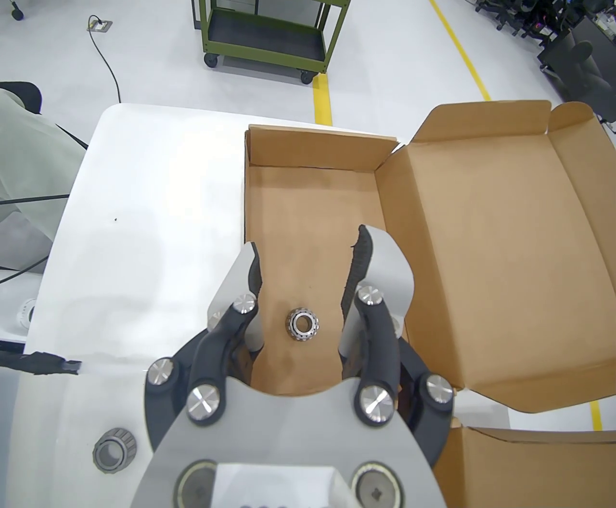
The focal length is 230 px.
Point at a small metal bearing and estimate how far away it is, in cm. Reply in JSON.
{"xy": [301, 325], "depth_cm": 27.3}
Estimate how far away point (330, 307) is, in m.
0.287
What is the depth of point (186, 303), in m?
0.266
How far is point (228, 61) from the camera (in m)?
1.235
